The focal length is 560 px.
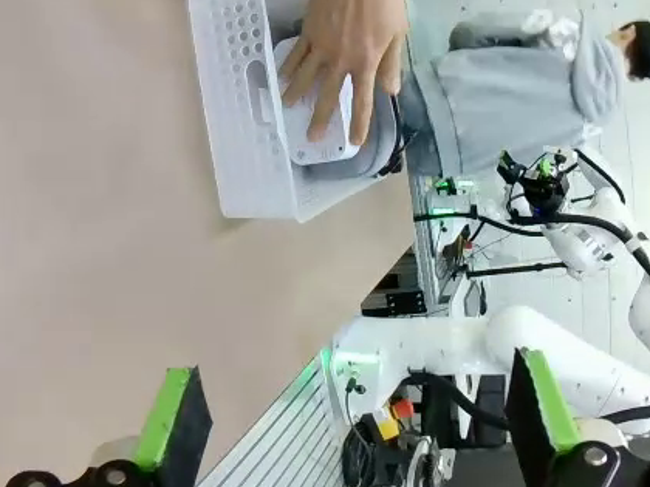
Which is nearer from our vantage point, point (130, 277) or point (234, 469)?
point (130, 277)

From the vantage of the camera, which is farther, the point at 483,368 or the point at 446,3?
the point at 446,3

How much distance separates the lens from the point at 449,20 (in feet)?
11.126

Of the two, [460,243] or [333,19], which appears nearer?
[333,19]

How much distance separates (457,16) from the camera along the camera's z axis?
336.4 centimetres

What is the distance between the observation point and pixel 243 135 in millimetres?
441

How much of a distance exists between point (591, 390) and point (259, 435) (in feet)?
1.795

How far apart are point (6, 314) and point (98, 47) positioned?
7.29 inches

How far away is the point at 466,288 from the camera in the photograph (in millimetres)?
2473

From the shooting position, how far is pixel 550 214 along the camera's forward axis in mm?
1113

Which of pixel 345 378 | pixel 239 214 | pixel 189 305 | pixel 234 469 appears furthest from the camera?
pixel 345 378

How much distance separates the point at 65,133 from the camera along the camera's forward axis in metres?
0.310

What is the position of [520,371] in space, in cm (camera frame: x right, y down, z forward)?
(4.7, 3.2, 12.9)

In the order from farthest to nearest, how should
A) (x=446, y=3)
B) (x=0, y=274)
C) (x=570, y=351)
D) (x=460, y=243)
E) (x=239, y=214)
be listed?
(x=446, y=3)
(x=460, y=243)
(x=570, y=351)
(x=239, y=214)
(x=0, y=274)

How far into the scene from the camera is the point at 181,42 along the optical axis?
42.5 cm

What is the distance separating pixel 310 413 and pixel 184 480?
867 mm

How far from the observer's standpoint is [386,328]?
3.370 feet

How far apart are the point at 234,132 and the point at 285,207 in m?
0.075

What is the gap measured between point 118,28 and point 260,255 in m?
0.255

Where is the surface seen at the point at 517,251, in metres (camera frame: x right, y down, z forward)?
(1.167, 0.057, 3.270)

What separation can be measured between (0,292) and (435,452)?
48.06 inches

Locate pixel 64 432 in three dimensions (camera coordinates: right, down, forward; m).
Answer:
(-0.152, 0.113, 0.294)

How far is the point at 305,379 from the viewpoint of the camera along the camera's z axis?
0.932m
